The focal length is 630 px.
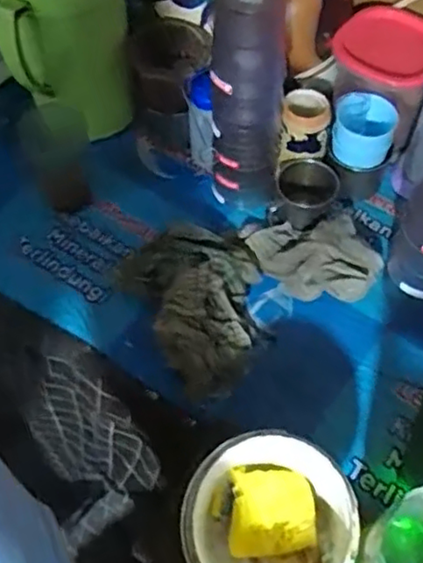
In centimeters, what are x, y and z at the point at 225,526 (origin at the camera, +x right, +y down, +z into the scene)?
(1.3, 21.3, 57.5)

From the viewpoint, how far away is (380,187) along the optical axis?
85.3 cm

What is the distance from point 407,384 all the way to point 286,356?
0.136 m

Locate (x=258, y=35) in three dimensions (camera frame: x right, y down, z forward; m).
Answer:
(0.048, -0.250, 0.626)

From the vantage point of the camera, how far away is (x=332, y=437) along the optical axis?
66.9 centimetres

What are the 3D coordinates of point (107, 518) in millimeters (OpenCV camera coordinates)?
(-139, 317, 892)

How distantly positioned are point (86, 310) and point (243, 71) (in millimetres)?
326

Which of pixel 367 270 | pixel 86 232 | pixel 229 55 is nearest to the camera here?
pixel 229 55

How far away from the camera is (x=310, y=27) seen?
77.9 cm

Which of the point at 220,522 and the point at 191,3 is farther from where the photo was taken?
the point at 191,3

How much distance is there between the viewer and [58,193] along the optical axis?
0.842 meters

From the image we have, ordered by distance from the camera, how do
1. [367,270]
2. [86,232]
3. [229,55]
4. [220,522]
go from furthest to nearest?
1. [86,232]
2. [367,270]
3. [229,55]
4. [220,522]

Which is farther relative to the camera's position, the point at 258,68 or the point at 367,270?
the point at 367,270

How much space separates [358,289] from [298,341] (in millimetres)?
92

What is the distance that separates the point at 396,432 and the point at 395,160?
375mm

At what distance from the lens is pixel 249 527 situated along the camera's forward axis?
0.550 m

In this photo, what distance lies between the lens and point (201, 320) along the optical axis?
683 mm

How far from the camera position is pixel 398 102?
829 millimetres

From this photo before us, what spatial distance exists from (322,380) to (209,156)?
29.2 centimetres

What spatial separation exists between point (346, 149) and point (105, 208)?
318 mm

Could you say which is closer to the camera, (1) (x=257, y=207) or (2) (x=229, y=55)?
(2) (x=229, y=55)

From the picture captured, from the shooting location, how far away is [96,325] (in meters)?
0.736

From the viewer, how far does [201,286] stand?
0.708 metres
